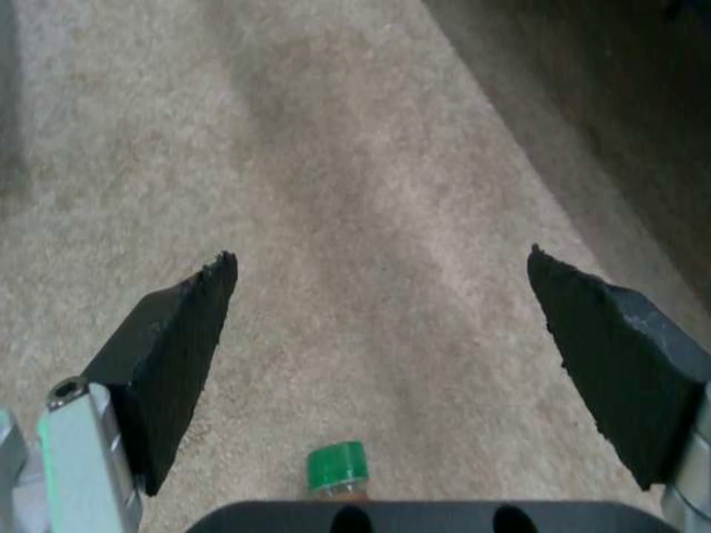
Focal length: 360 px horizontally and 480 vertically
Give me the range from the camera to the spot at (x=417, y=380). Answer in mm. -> 313 mm
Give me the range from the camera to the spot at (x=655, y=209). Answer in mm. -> 513 mm
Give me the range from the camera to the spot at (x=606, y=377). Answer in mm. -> 87 mm
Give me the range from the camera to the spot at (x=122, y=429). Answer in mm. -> 71 mm
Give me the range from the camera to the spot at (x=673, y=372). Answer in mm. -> 71 mm
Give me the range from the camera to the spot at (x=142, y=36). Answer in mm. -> 366 mm
